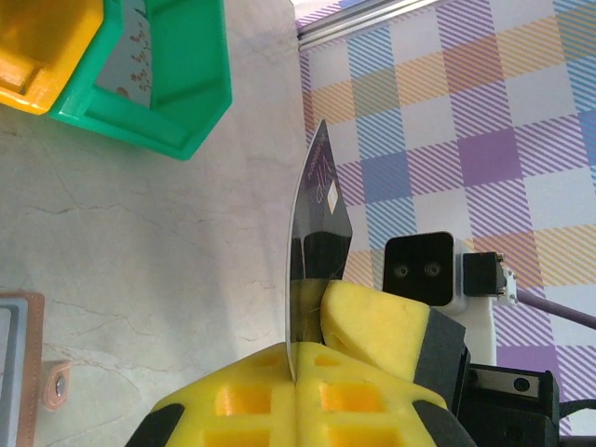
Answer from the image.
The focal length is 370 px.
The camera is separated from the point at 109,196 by 27.6 centimetres.
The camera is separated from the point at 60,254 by 23.6 centimetres.
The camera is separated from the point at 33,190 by 22.7 centimetres.
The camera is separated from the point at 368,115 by 72.7 centimetres.
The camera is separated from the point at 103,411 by 24.8 centimetres.
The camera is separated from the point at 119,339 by 26.7 centimetres.
